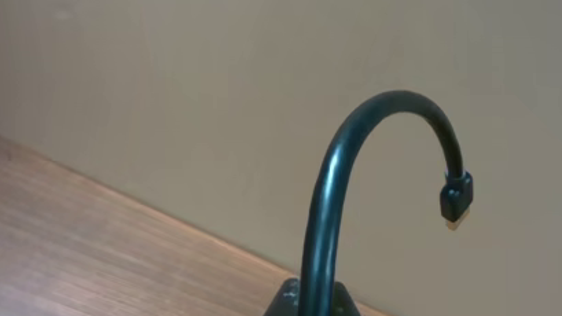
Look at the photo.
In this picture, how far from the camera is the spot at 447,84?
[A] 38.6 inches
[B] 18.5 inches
[B]
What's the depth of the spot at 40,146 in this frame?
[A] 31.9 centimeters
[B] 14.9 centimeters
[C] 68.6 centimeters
[C]
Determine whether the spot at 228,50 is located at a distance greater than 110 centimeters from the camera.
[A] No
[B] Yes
[A]
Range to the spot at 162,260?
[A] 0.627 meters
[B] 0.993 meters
[A]
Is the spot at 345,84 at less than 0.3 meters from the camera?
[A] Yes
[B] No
[B]
